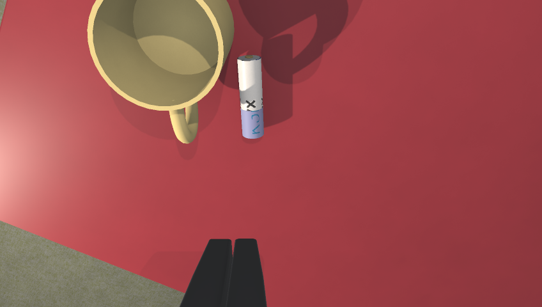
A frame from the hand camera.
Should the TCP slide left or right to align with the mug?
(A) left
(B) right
A
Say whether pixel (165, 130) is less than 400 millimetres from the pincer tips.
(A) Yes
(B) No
A
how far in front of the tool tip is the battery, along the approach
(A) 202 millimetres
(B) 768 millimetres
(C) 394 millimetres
A
